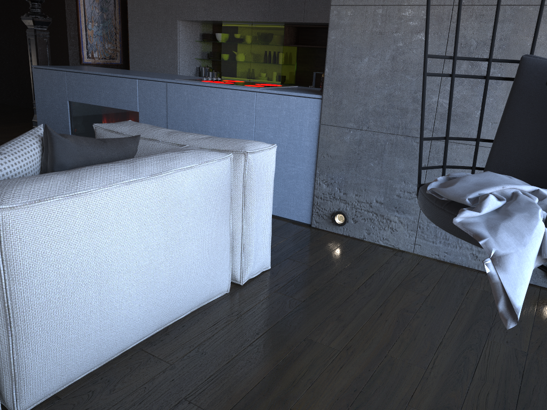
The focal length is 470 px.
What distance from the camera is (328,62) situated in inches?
109

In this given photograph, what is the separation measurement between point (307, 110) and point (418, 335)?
1.54 m

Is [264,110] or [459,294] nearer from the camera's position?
[459,294]

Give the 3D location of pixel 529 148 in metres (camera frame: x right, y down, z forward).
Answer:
(0.77, -0.18, 1.43)

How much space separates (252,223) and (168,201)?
22.6 inches

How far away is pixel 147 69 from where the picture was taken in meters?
6.67

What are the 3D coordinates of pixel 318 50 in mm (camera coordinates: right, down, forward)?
(570, -1993, 5987)

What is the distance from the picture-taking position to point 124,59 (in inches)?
304

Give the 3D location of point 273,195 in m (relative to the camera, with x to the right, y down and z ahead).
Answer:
(0.00, -0.09, 3.20)

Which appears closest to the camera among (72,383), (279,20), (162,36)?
(72,383)

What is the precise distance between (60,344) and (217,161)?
2.95ft

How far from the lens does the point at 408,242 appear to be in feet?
9.04

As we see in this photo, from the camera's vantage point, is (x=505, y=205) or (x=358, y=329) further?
(x=358, y=329)

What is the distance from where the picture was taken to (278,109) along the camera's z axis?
3.03 m

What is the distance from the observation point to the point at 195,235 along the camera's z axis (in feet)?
6.03

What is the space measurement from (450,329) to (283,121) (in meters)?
1.63

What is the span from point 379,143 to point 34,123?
12.0 ft

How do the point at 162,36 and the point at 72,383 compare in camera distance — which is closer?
the point at 72,383

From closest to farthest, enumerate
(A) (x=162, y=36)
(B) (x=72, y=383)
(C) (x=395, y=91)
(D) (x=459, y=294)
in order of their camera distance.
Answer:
(B) (x=72, y=383) < (D) (x=459, y=294) < (C) (x=395, y=91) < (A) (x=162, y=36)

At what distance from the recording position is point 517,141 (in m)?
1.48

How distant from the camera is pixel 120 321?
5.21ft

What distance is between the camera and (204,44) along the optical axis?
22.0ft

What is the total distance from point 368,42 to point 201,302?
5.46 feet
